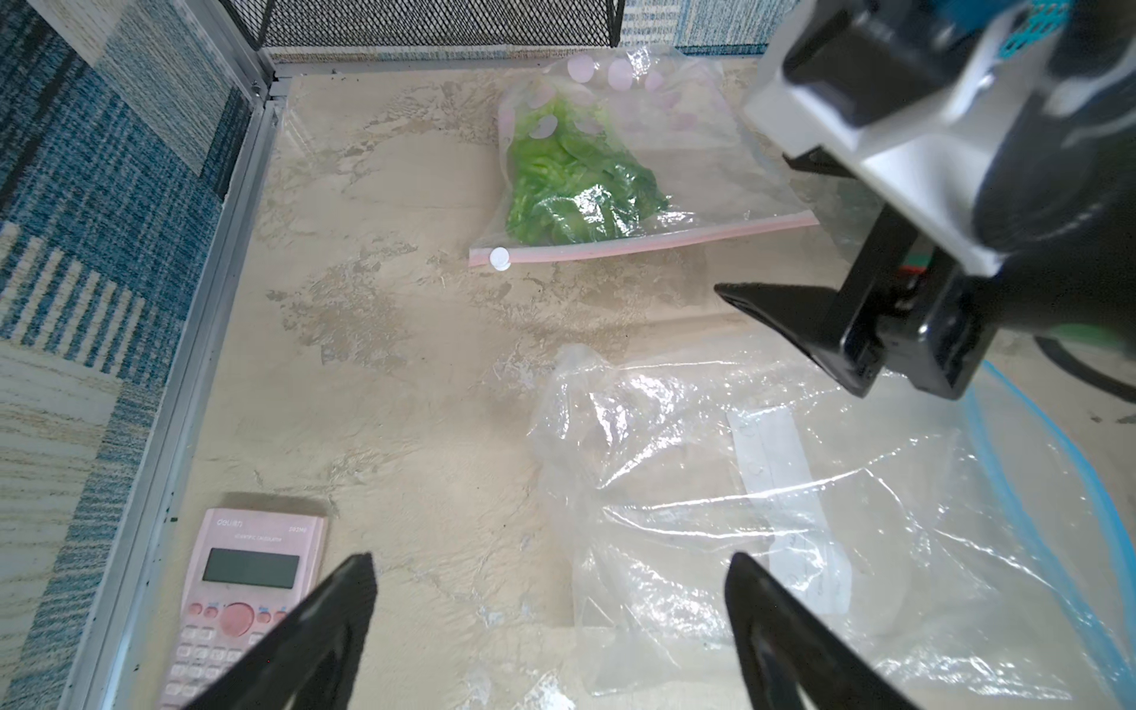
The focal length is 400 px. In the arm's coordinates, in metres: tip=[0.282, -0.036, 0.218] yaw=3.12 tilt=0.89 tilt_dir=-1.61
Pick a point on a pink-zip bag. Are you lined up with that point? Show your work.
Pink-zip bag: pixel (633, 164)
Where the gripper would land if it went straight down: (545, 545)
Gap right in the picture ≈ 0.067 m
Gap up in the picture ≈ 0.244 m
Picture right, in the arm's axes = (cos(yaw), sin(yaw)) = (cos(3.12), sin(3.12)) = (-1.000, 0.022)
Picture up, in the arm's axes = (-sin(yaw), cos(yaw)) = (-0.022, -1.000)
Move = gap right × picture right + gap up × picture up = 0.067 × (-1.000, 0.022) + 0.244 × (-0.022, -1.000) = (-0.072, -0.243) m
New position = tip + move = (0.282, -0.036) + (-0.072, -0.243) = (0.210, -0.279) m
Length of the move = √((-0.072)² + (-0.243)²) = 0.253 m
Lined up (within 0.02 m)? 0.253 ≥ 0.02, so no
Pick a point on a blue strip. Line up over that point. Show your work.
Blue strip: pixel (1015, 516)
Where the gripper would land if it went straight down: (545, 545)
Gap right in the picture ≈ 0.342 m
Gap up in the picture ≈ 0.015 m
Picture right, in the arm's axes = (cos(yaw), sin(yaw)) = (cos(3.12), sin(3.12)) = (-1.000, 0.022)
Picture up, in the arm's axes = (-sin(yaw), cos(yaw)) = (-0.022, -1.000)
Move = gap right × picture right + gap up × picture up = 0.342 × (-1.000, 0.022) + 0.015 × (-0.022, -1.000) = (-0.342, -0.007) m
New position = tip + move = (0.282, -0.036) + (-0.342, -0.007) = (-0.060, -0.043) m
Length of the move = √((-0.342)² + (-0.007)²) = 0.342 m
Lined up before the move (within 0.02 m)? 0.342 ≥ 0.02, so no
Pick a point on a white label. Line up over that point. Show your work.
White label: pixel (810, 565)
Where the gripper would land if it went straight down: (545, 545)
Gap right in the picture ≈ 0.185 m
Gap up in the picture ≈ -0.014 m
Picture right, in the arm's axes = (cos(yaw), sin(yaw)) = (cos(3.12), sin(3.12)) = (-1.000, 0.022)
Picture up, in the arm's axes = (-sin(yaw), cos(yaw)) = (-0.022, -1.000)
Move = gap right × picture right + gap up × picture up = 0.185 × (-1.000, 0.022) + (-0.014) × (-0.022, -1.000) = (-0.185, 0.018) m
New position = tip + move = (0.282, -0.036) + (-0.185, 0.018) = (0.097, -0.018) m
Length of the move = √((-0.185)² + 0.018²) = 0.186 m
Lined up before the move (within 0.02 m)? 0.186 ≥ 0.02, so no
